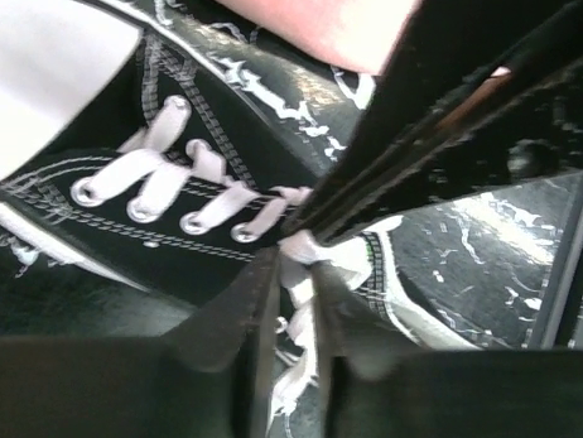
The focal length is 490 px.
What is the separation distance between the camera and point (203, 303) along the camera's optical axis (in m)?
0.181

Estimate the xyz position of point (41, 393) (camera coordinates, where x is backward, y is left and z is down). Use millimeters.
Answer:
(-33, 16, 11)

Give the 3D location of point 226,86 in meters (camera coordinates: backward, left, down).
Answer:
(-0.189, 0.025, -0.051)

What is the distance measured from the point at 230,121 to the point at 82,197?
62 millimetres

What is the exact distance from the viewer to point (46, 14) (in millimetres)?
149

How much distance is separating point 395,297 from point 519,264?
160mm

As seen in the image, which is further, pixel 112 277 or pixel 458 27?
pixel 112 277

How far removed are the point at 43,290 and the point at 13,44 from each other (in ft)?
0.292

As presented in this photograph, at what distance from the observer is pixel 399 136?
10.2cm

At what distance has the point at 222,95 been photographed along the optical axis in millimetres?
186

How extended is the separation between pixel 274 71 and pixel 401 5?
0.226 ft

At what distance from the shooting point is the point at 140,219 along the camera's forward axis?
156mm

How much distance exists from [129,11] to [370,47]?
0.364ft

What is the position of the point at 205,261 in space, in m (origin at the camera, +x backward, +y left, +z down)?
(-0.172, 0.030, 0.015)

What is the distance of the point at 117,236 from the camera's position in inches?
6.32

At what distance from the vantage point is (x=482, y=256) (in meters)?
0.293

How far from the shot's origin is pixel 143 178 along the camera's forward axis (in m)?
0.150

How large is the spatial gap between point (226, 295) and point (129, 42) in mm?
104

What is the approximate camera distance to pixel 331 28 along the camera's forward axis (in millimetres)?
217

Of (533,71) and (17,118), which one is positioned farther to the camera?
(17,118)

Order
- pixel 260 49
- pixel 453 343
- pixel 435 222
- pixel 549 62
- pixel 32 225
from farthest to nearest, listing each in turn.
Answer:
1. pixel 435 222
2. pixel 260 49
3. pixel 453 343
4. pixel 32 225
5. pixel 549 62

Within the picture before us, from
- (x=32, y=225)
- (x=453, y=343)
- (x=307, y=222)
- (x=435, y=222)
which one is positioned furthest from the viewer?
(x=435, y=222)

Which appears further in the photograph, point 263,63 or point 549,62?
point 263,63
